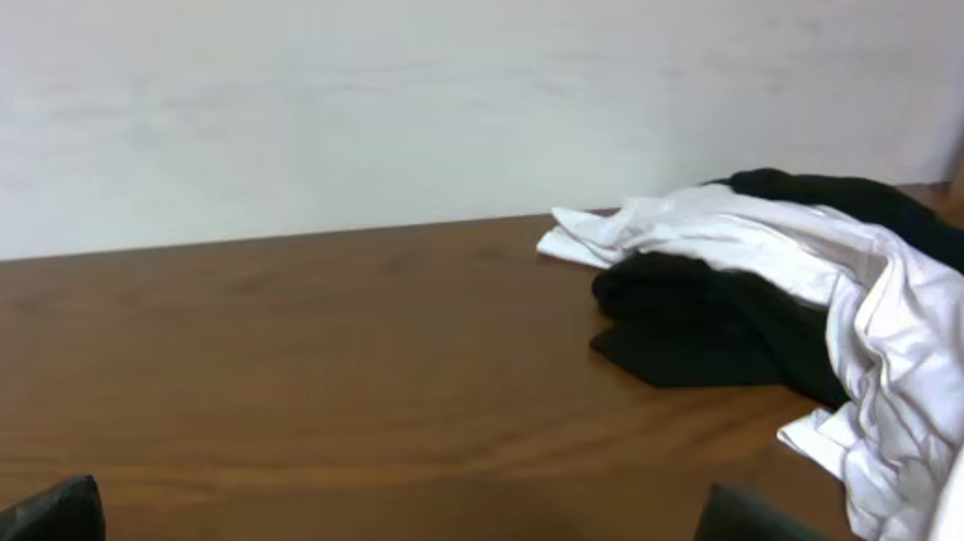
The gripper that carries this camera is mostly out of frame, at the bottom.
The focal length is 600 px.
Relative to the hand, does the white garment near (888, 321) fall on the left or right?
right

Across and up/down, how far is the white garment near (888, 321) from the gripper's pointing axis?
25.5 cm to the right, 6.5 cm down

